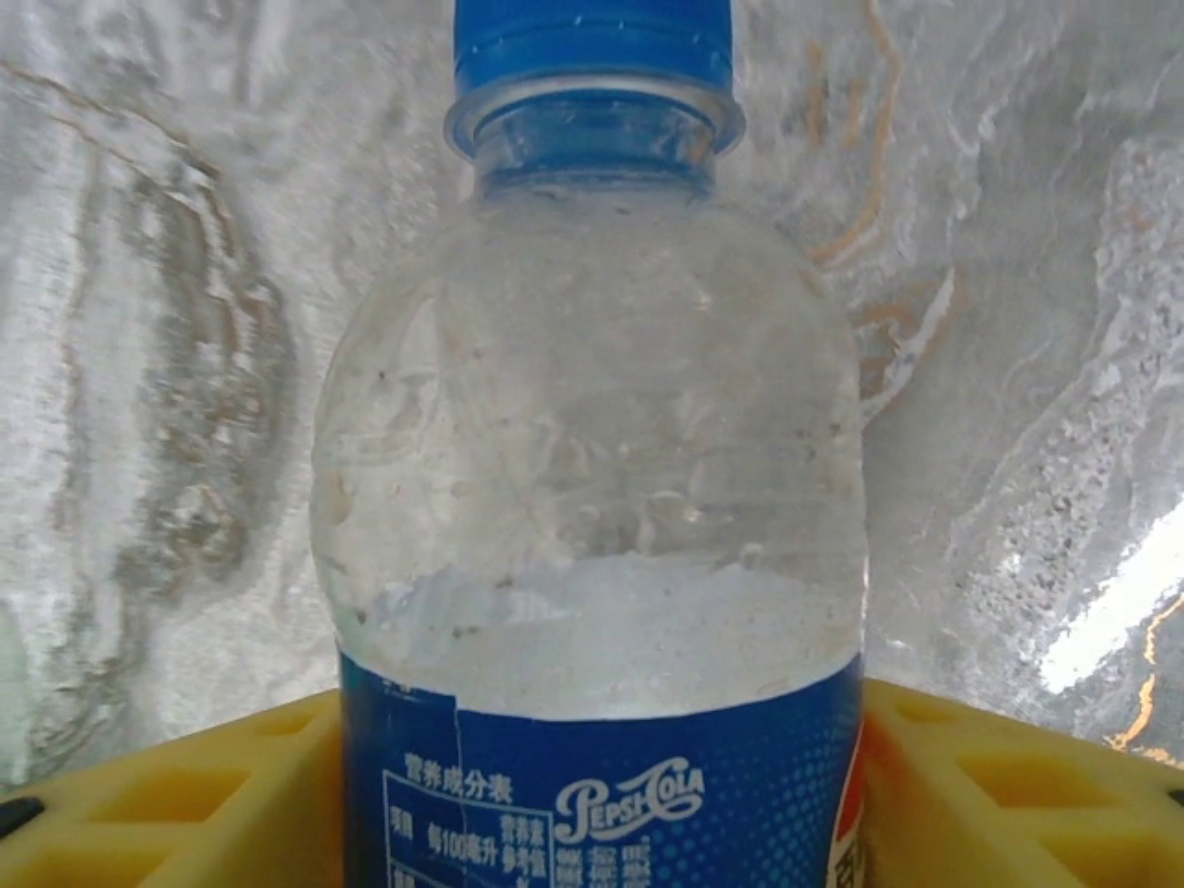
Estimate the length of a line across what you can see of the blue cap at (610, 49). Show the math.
True span: about 2.9 cm
Edges: (456, 49), (731, 49)
Span in the image = 731 - 456 = 275 px
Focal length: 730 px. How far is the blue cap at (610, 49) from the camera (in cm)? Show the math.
Distance = focal length * true span / span in the image = 730 * 2.9 / 275 = 7.7 cm
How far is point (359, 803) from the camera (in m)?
0.07
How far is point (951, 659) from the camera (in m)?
0.13
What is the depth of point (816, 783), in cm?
6.7
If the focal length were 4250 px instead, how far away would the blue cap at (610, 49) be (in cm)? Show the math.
Distance = focal length * true span / span in the image = 4250 * 2.9 / 275 = 44.8 cm
